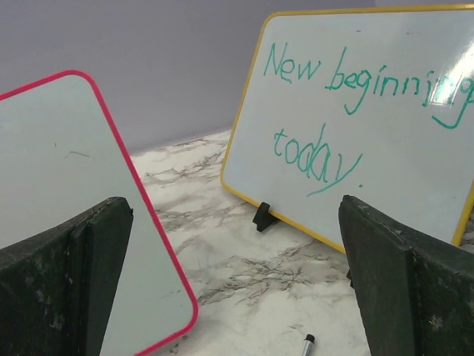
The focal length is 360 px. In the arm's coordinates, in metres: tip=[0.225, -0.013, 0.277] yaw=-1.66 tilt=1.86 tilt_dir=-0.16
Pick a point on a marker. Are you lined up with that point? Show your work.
Marker: pixel (309, 338)
Where the gripper would land if lowered straight down: below the image
Error right in the image ≈ 0.010 m
Error up in the image ≈ 0.088 m
Image right, in the arm's axes = (cos(yaw), sin(yaw)) = (cos(-1.66), sin(-1.66)) = (-0.089, -0.996)
Image up, in the arm's axes = (-sin(yaw), cos(yaw)) = (0.996, -0.089)
Move = error right × image right + error up × image up = 0.010 × (-0.089, -0.996) + 0.088 × (0.996, -0.089) = (0.087, -0.018) m
New position = tip + move = (0.225, -0.013) + (0.087, -0.018) = (0.312, -0.031) m
Distance to move = √(0.087² + (-0.018)²) = 0.089 m
Lined up (within 0.02 m)? 0.089 ≥ 0.02, so no
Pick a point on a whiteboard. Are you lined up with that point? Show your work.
Whiteboard: pixel (377, 93)
Where the gripper would land if lowered straight down: below the image
Error right in the image ≈ 0.134 m
Error up in the image ≈ 0.262 m
Image right, in the arm's axes = (cos(yaw), sin(yaw)) = (cos(-1.66), sin(-1.66)) = (-0.089, -0.996)
Image up, in the arm's axes = (-sin(yaw), cos(yaw)) = (0.996, -0.089)
Move = error right × image right + error up × image up = 0.134 × (-0.089, -0.996) + 0.262 × (0.996, -0.089) = (0.249, -0.157) m
New position = tip + move = (0.225, -0.013) + (0.249, -0.157) = (0.474, -0.170) m
Distance to move = √(0.249² + (-0.157)²) = 0.294 m
Lined up (within 0.02 m)? 0.294 ≥ 0.02, so no
